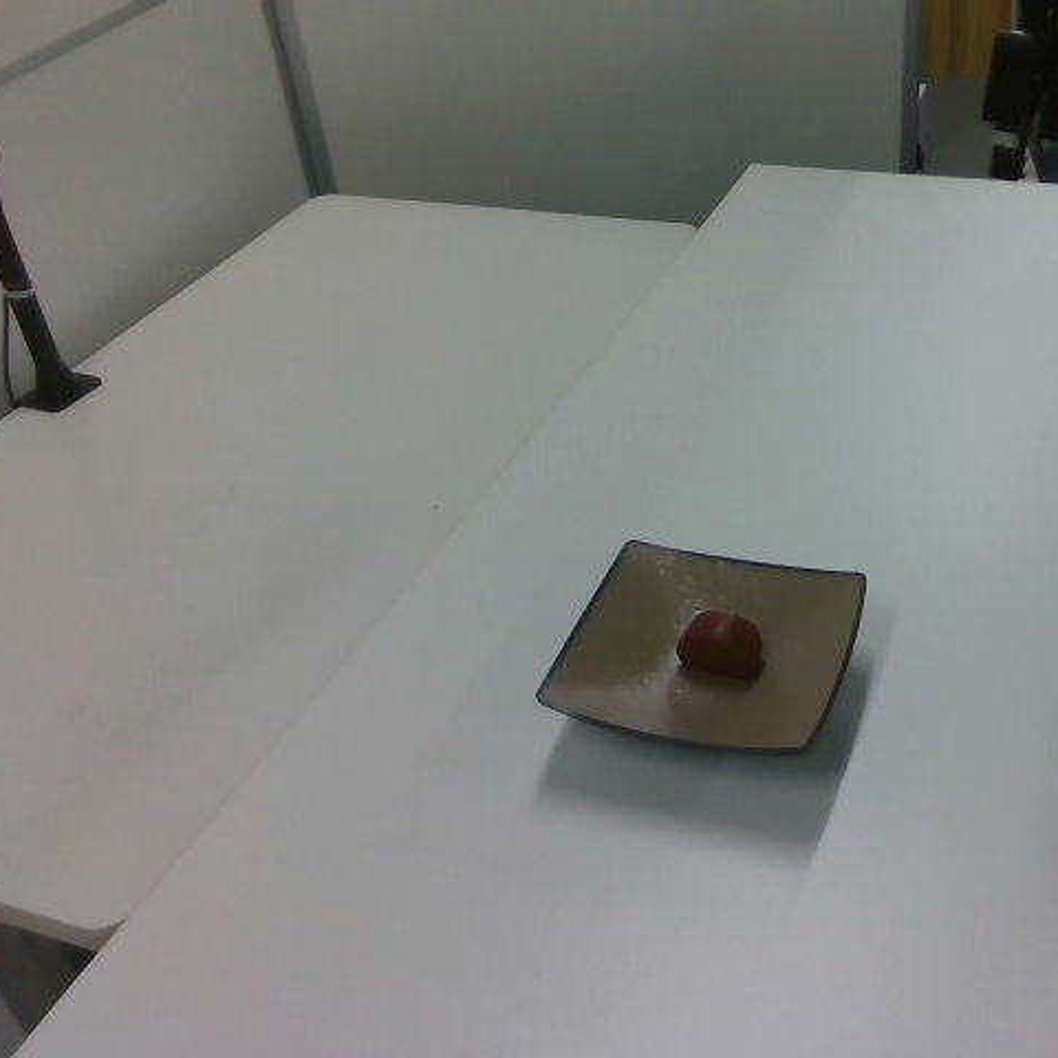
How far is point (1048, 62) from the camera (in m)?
0.911
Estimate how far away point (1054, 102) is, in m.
0.993
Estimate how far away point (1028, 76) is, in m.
0.883
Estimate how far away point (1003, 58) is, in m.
0.883
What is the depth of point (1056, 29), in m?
0.904
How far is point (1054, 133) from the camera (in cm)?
100.5
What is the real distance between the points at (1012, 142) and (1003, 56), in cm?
6.2
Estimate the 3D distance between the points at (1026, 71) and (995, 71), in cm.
2.1
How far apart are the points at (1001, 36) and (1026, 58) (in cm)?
2.3
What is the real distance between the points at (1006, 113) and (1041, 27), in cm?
5.9
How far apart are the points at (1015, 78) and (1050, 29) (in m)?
0.045
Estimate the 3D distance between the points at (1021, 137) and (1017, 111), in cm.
3.5
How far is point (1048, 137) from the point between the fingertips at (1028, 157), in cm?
4.4
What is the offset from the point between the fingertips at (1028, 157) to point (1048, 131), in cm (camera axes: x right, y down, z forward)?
2.2, -2.7, 2.7
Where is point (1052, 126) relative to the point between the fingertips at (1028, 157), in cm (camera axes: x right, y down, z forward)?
2.4, -2.9, 2.3
